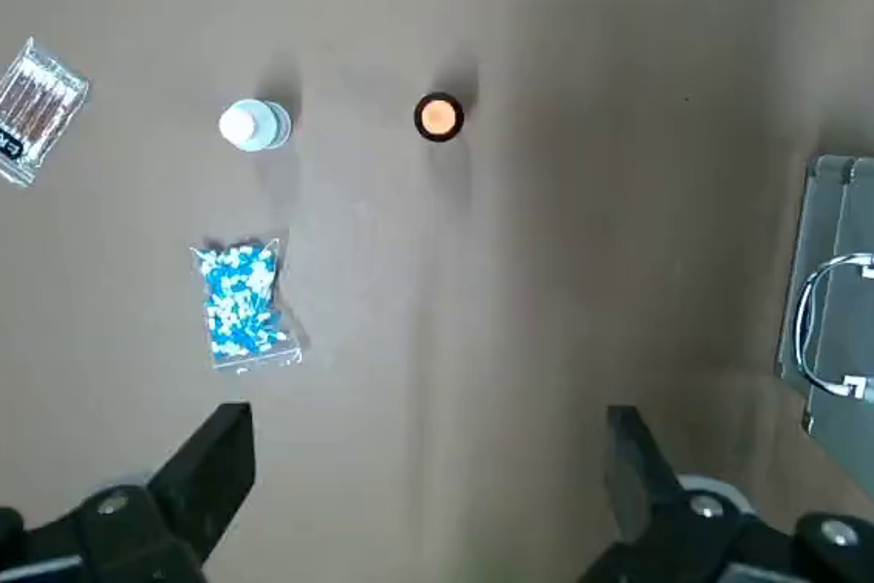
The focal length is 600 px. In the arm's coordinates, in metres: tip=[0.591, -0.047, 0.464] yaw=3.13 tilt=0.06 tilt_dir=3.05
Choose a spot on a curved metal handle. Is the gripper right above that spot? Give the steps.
Curved metal handle: at (853, 388)
Where the gripper would land: (436, 210)
Error right in the image ≈ 0.319 m
Error up in the image ≈ -0.119 m
Image right, in the arm's axes = (cos(yaw), sin(yaw)) = (cos(3.13), sin(3.13)) = (-1.000, 0.012)
Image up, in the arm's axes = (-sin(yaw), cos(yaw)) = (-0.012, -1.000)
Move = error right × image right + error up × image up = 0.319 × (-1.000, 0.012) + (-0.119) × (-0.012, -1.000) = (-0.318, 0.123) m
Goal = tip + move = (0.591, -0.047) + (-0.318, 0.123) = (0.273, 0.076) m
Distance to move = √((-0.318)² + 0.123²) = 0.341 m
Lined up (within 0.02 m)? 0.341 ≥ 0.02, so no
